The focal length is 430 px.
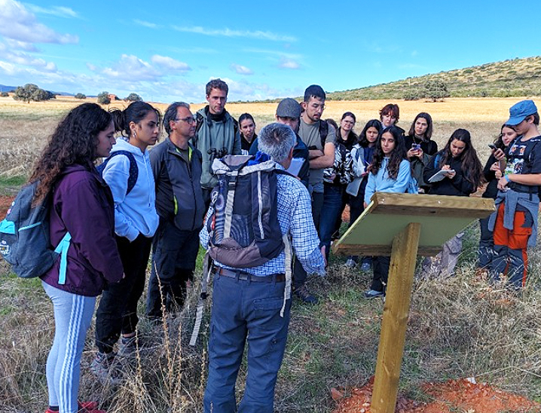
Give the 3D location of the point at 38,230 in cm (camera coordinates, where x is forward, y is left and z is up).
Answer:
(239, 128, -14)

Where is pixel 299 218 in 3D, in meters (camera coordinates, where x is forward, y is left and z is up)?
(2.42, -0.17, -0.07)

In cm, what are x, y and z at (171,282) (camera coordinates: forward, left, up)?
(414, 96, -74)

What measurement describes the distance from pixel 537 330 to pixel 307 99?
3224 millimetres

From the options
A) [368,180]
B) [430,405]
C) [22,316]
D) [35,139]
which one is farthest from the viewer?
[35,139]

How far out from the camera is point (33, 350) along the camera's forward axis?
3334 millimetres

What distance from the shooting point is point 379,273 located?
4936 millimetres

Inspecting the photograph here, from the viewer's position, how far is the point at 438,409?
308cm

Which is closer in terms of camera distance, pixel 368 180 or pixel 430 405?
pixel 430 405

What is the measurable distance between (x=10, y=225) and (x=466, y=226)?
263 centimetres

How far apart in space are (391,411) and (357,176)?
3.11 meters

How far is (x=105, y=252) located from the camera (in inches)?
96.3

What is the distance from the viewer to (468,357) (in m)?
3.74

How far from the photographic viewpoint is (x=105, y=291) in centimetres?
334

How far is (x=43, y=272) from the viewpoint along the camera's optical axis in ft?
7.92

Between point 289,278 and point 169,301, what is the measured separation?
213cm

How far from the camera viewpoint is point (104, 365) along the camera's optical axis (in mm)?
3248

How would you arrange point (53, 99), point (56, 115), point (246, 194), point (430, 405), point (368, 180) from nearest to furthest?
point (246, 194)
point (430, 405)
point (368, 180)
point (56, 115)
point (53, 99)

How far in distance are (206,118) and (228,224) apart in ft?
8.49

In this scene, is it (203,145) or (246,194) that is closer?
(246,194)

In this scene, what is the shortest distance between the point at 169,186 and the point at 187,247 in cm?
64

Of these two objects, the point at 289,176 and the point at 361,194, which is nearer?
the point at 289,176

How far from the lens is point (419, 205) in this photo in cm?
225
